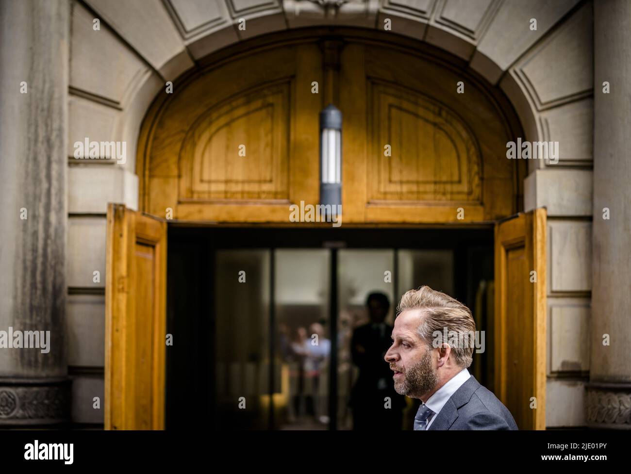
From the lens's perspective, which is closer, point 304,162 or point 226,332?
point 304,162

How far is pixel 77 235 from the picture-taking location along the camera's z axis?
5773 mm

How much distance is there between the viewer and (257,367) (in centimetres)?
998

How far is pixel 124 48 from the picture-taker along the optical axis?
5945mm

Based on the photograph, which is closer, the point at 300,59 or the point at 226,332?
the point at 300,59

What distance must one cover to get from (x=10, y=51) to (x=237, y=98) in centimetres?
189

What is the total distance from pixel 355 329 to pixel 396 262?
2081 millimetres

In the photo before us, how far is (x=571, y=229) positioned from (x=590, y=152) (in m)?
0.65

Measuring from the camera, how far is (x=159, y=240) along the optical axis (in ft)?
20.2

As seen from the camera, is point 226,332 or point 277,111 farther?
point 226,332

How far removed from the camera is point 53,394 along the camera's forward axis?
217 inches

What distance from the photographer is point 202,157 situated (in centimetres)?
645

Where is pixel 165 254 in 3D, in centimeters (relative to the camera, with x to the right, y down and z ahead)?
(-129, 15, 627)

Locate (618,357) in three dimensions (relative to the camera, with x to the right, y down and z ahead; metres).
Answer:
(2.27, 0.90, 5.46)

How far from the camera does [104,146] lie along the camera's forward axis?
585cm

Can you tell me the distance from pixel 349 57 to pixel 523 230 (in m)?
2.23

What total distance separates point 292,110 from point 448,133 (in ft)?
4.59

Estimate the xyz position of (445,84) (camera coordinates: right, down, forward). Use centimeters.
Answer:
(116, -137, 652)

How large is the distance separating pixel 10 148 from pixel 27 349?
153 centimetres

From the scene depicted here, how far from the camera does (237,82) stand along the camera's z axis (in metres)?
6.50

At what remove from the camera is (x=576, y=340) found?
5762 millimetres
